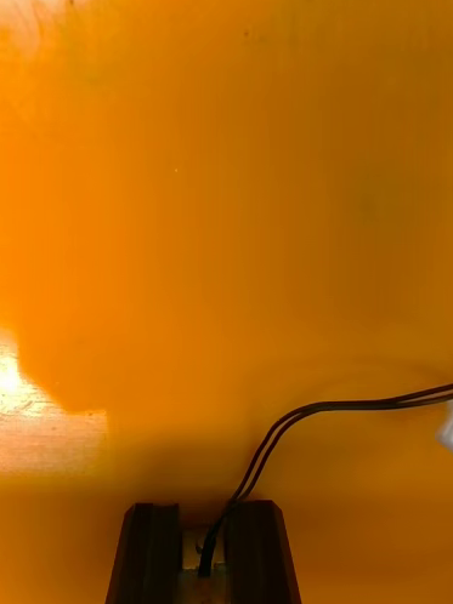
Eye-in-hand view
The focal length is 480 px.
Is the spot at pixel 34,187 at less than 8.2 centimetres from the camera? yes
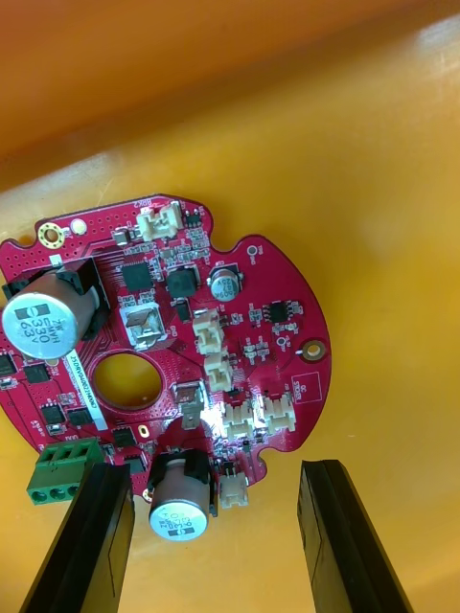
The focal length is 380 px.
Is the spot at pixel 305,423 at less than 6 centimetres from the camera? no
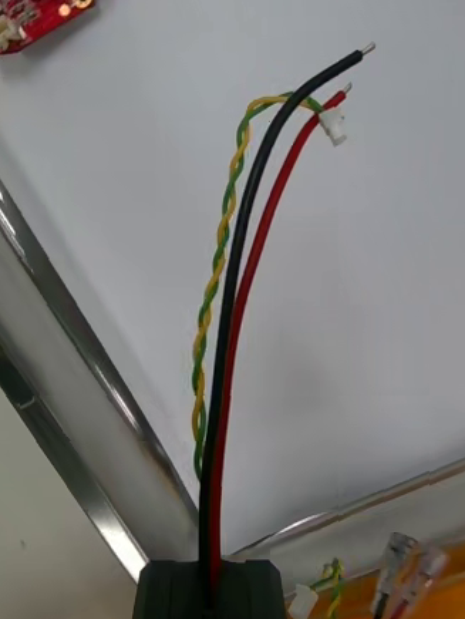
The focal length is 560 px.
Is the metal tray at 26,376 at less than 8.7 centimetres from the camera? no
